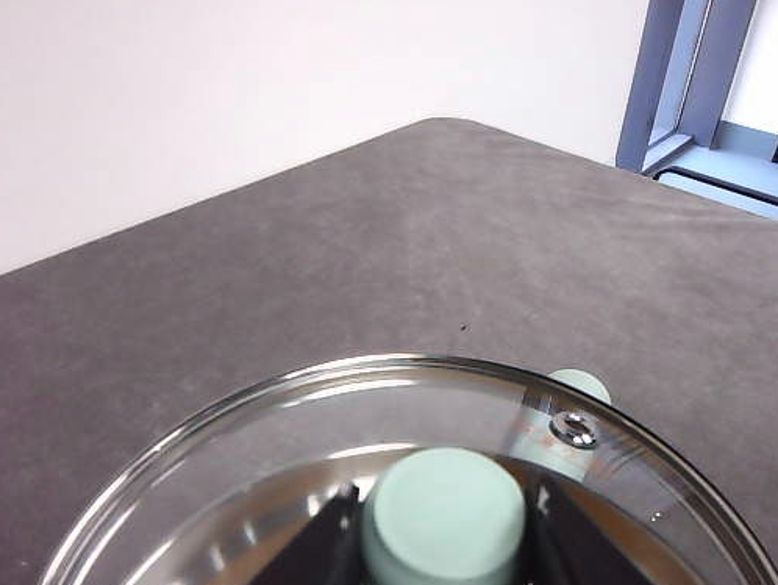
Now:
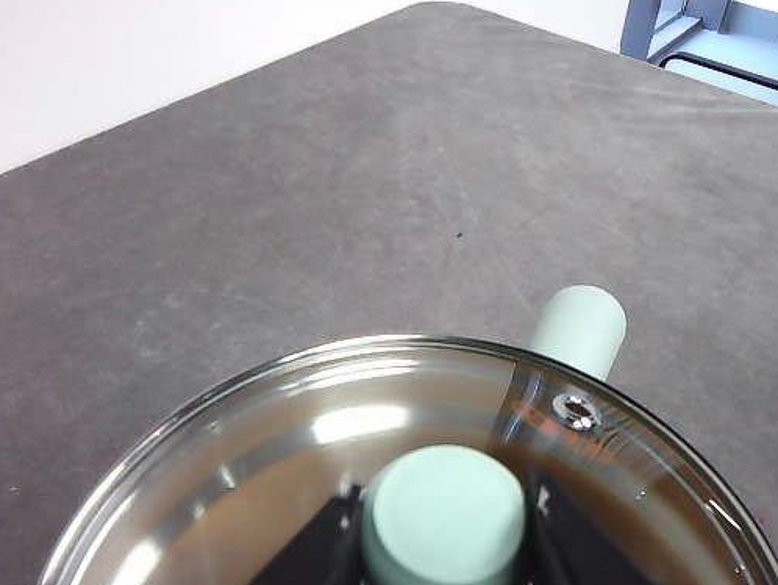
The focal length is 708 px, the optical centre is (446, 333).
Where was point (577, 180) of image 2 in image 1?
[575, 280]
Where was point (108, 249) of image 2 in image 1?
[129, 335]
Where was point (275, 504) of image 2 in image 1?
hidden
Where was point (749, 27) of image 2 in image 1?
[738, 144]
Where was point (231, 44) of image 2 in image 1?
[255, 151]
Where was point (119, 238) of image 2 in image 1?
[140, 325]
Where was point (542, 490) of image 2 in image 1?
on the gripper
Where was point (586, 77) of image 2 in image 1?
[583, 187]
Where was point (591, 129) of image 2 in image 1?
[588, 233]
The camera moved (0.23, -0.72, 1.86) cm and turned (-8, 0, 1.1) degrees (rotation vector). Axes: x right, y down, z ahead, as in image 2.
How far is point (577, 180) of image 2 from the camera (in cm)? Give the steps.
Same point in image 1: (575, 280)
Lens distortion: small
Corrected for the turn = (575, 280) rotated by (8, 0, -1.1) degrees = (576, 176)
Disparity in y = 176 - 180 = -4 px, too small to triangulate
Estimated depth ≈ 55.6 cm
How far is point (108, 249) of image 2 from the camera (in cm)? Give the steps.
Same point in image 1: (129, 335)
Lens distortion: small
Corrected for the turn = (129, 335) rotated by (8, 0, -1.1) degrees = (125, 242)
Disparity in x = 125 - 108 = 17 px
Pixels from centre = 125 - 446 = -321 px
Depth = (focal length × move right - pixels from centre × move ahead) / disparity = (708 × 0.23 - (-321) × 1.86) / 17 = (162.84 - (-597.06)) / 17 = 759.9 / 17 = 44.7 cm
